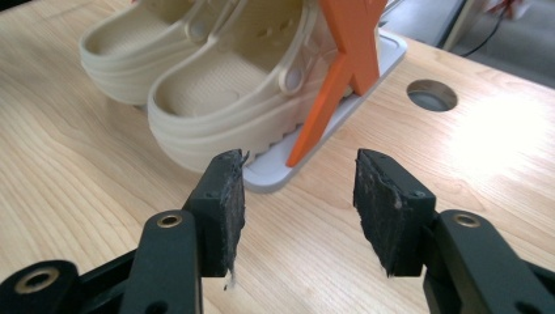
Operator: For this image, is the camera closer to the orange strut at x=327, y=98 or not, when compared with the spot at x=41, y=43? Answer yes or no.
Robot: yes
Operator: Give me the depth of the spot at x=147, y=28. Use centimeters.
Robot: The spot at x=147, y=28 sits about 28.5 cm away.
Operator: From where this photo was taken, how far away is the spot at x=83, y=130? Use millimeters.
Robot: It's roughly 269 mm from the lens.
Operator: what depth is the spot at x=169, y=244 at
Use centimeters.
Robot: I'd estimate 6.3 cm.
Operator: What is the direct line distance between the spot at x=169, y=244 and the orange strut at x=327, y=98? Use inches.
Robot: approx 6.5 in
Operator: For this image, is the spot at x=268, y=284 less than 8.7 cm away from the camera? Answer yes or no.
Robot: no
